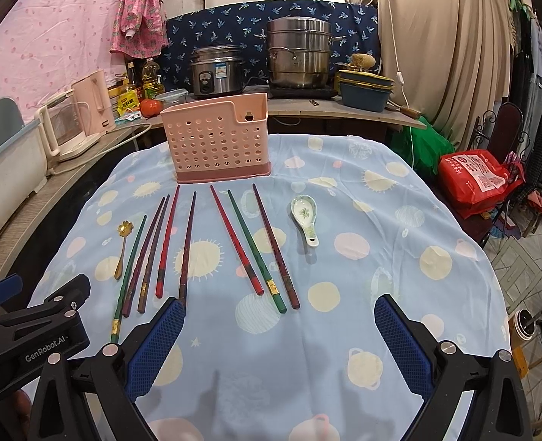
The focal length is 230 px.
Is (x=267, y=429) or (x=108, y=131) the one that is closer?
(x=267, y=429)

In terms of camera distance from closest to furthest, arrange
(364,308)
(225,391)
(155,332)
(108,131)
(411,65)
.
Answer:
(155,332), (225,391), (364,308), (108,131), (411,65)

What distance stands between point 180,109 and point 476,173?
108.1 cm

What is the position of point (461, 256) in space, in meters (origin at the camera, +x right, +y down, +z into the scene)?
(0.249, 0.043, 0.231)

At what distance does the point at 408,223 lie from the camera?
310 millimetres

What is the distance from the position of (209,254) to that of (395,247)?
0.239m

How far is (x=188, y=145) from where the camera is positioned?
1.272 feet

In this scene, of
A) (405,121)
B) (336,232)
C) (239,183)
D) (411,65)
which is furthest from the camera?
(411,65)

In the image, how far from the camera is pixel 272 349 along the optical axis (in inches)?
7.60

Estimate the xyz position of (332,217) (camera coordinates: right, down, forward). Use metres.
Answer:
(0.087, -0.005, 0.329)

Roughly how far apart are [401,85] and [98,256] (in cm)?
117.0

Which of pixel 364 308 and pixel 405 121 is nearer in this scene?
pixel 364 308

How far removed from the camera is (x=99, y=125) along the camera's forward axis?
62.1 cm

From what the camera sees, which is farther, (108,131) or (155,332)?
(108,131)

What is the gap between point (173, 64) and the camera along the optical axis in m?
1.078

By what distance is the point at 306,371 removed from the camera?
174 mm

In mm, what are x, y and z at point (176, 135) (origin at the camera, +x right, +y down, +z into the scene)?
(-168, -152, 378)

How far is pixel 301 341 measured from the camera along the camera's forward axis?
0.648ft

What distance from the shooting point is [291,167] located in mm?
450

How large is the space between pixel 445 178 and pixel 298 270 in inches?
36.88

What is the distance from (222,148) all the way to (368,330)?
1.157ft

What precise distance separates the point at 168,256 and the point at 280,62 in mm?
875

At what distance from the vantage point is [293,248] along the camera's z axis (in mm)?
289
